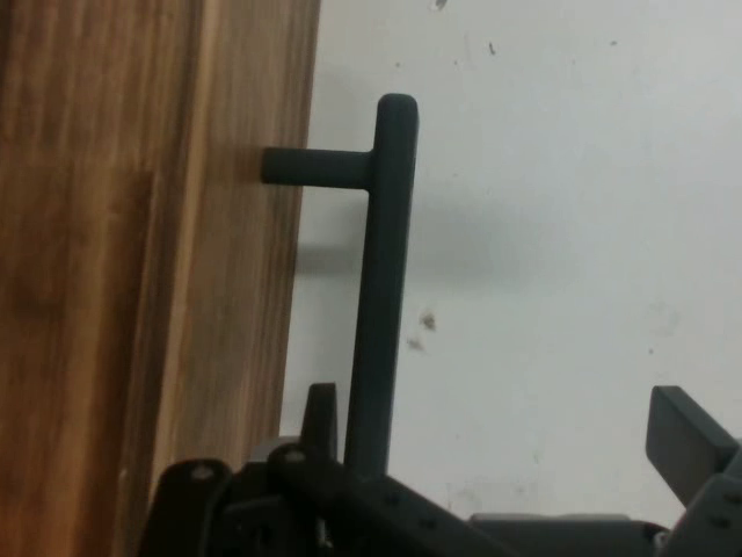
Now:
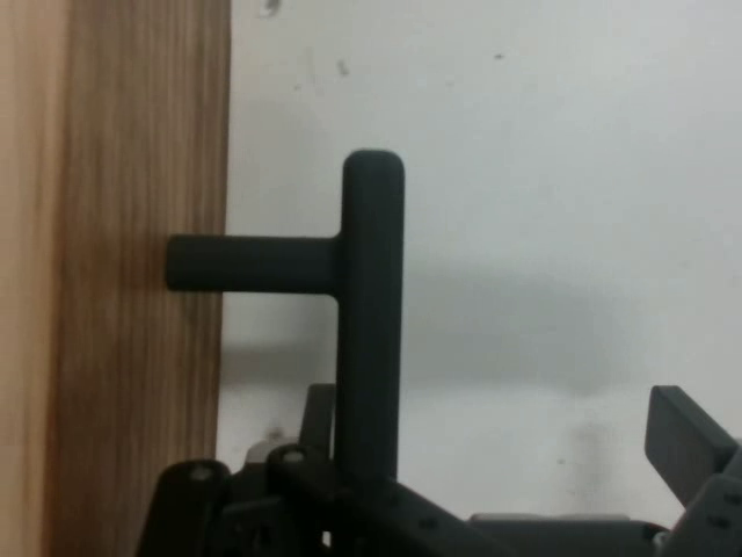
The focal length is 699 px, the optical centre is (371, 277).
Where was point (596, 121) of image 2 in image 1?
[690, 92]
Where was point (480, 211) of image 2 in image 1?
[594, 158]
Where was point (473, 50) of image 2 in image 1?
[596, 36]
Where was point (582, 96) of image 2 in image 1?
[680, 73]
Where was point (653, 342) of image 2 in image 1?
[726, 264]
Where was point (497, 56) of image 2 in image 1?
[615, 41]
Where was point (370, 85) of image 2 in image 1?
[513, 61]
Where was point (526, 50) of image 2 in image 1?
[638, 37]
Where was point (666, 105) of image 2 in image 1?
out of view
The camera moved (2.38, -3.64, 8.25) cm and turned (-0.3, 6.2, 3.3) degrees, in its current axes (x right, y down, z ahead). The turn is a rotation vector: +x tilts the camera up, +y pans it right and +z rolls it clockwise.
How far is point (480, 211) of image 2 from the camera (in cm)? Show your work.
In image 1: (594, 158)
Lens distortion: small
Without the rotation = (594, 158) rotated by (0.3, -6.2, -3.3) degrees = (506, 147)
Parallax in y = 147 − 211 = -64 px
Pixels from centre = 147 − 277 = -130 px
Depth = (focal length × move down − pixels from centre × move ahead) / parallax = (699 × (-3.64) − (-130) × 8.25) / (-64) = (-2544.36 − (-1072.5)) / (-64) = -1471.86 / (-64) = 23.0 cm
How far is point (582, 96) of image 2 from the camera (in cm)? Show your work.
In image 1: (680, 73)
Lens distortion: small
Without the rotation = (680, 73) rotated by (0.3, -6.2, -3.3) degrees = (582, 62)
Parallax in y = 62 − 96 = -34 px
Pixels from centre = 62 − 277 = -215 px
Depth = (focal length × move down − pixels from centre × move ahead) / parallax = (699 × (-3.64) − (-215) × 8.25) / (-34) = (-2544.36 − (-1773.75)) / (-34) = -770.61 / (-34) = 22.7 cm
